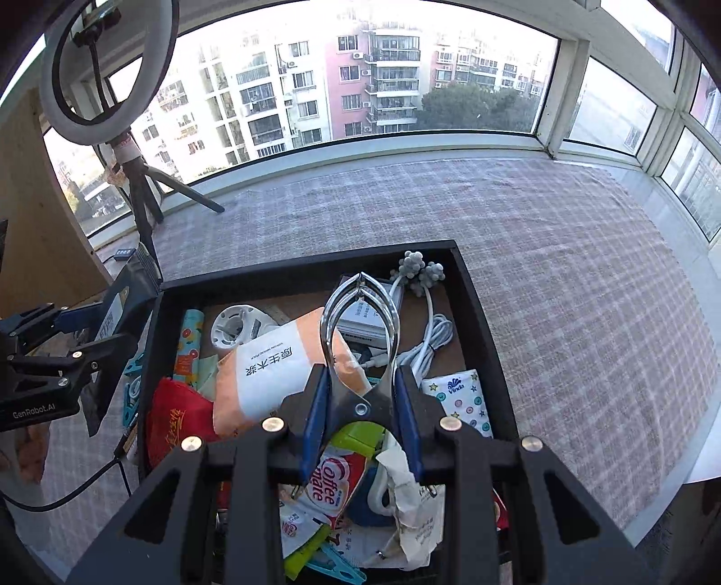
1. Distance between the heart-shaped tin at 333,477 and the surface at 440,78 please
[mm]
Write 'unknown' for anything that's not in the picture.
unknown
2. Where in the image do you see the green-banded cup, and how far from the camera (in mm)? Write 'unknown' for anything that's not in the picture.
unknown
3. At which pixel can you see a black rectangular box, and how far away, in mm? Write 'unknown' for anything that's not in the picture.
478,315, 240 mm
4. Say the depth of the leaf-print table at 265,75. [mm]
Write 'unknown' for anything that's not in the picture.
unknown
